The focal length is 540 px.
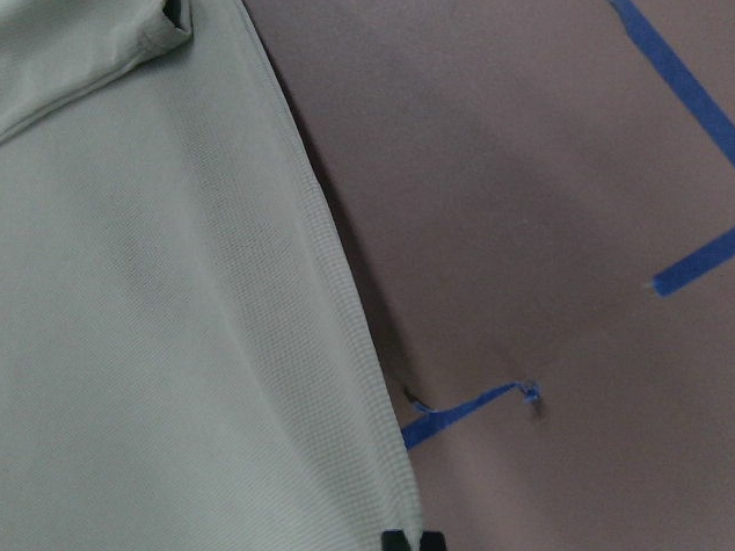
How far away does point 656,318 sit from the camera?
9.10 inches

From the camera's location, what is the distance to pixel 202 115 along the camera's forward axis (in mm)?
293

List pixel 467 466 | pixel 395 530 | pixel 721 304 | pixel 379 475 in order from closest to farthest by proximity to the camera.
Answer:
pixel 395 530, pixel 379 475, pixel 721 304, pixel 467 466

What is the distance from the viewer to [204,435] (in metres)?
0.259

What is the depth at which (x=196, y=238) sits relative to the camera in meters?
0.282

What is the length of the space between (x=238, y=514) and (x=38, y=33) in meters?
0.307

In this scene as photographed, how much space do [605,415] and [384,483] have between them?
11.7cm

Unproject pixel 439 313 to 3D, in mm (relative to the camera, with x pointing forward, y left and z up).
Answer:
(257, -35, -18)

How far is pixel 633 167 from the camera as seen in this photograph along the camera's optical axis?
0.236 metres

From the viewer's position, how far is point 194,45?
0.296 meters

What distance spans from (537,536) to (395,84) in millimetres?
223

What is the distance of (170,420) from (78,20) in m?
0.243

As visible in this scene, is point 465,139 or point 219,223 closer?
point 465,139

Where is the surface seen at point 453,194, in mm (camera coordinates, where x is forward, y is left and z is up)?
(257, -41, 39)

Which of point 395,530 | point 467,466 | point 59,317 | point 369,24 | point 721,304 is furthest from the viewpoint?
point 59,317

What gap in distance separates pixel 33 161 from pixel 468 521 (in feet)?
1.048

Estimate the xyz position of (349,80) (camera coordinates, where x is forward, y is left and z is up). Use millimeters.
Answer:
(273, 9, 99)

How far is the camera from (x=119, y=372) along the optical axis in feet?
0.950

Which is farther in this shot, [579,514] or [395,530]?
[579,514]

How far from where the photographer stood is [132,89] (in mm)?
307

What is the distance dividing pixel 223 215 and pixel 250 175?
0.083ft

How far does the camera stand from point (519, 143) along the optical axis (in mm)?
250
